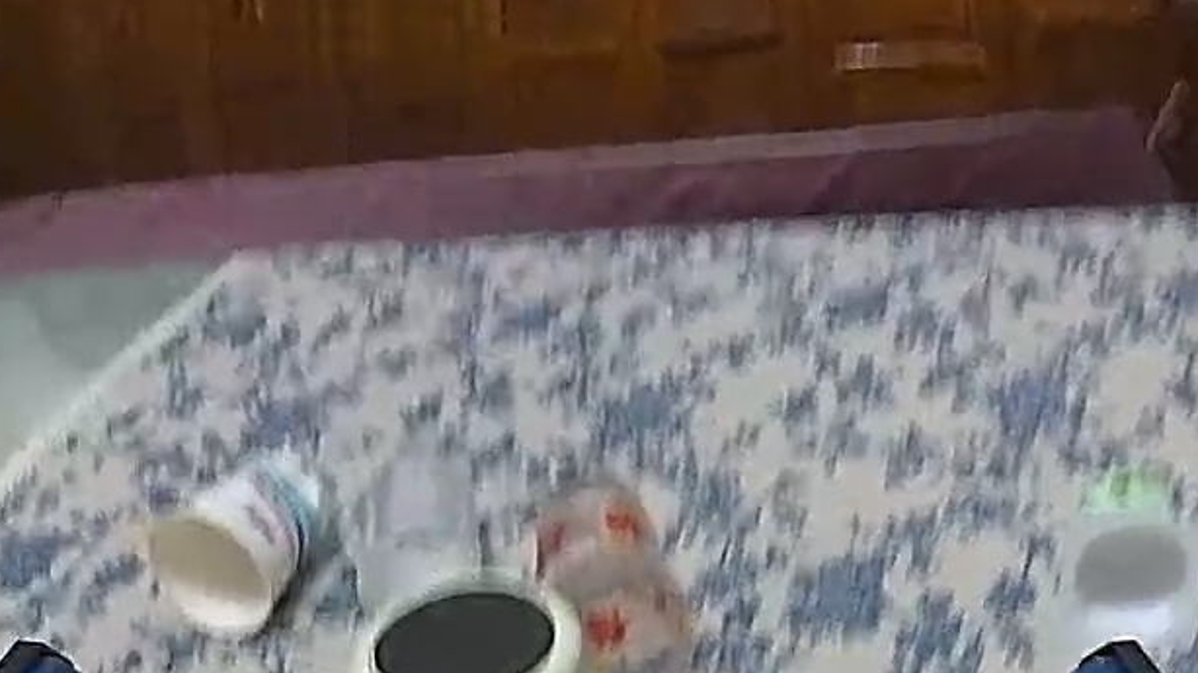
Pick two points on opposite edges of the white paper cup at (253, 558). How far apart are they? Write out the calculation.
Real span ≈ 6.6 cm
Edge pixels: (206, 487), (281, 599)
Apparent span = √((281 - 206)² + (599 - 487)²) = 135 px
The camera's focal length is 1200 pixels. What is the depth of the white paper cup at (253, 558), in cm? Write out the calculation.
Distance = focal length × real span / apparent span = 1200 × 6.6 / 135 = 58.7 cm
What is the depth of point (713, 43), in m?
1.563
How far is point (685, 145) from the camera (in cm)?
157.1
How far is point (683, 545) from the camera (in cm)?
58.7
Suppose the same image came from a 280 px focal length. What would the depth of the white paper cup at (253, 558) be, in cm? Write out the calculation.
Distance = focal length × real span / apparent span = 280 × 6.6 / 135 = 13.7 cm
